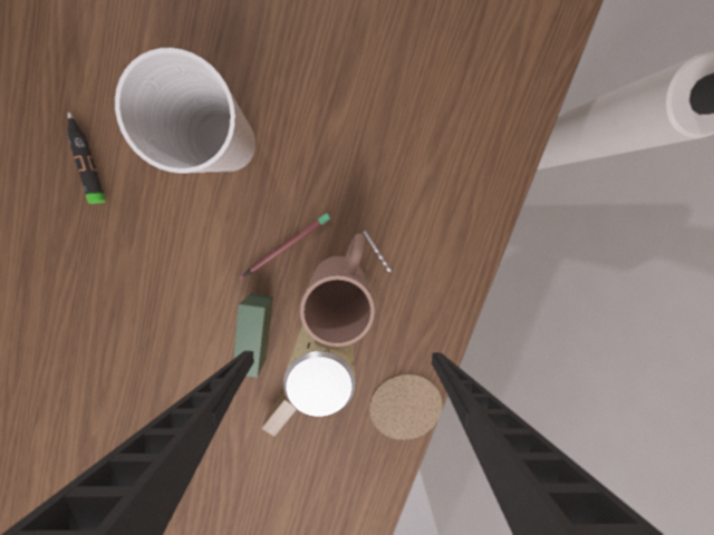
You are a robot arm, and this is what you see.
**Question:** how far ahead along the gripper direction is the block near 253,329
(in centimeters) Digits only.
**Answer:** 20.5

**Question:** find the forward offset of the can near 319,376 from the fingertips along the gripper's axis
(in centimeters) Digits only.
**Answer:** 12.9

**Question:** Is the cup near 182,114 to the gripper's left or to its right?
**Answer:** left

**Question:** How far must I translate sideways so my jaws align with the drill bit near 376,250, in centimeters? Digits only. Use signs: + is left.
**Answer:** -3.8

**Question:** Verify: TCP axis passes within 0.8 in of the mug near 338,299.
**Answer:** no

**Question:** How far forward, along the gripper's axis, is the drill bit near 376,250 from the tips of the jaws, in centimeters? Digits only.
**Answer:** 24.8

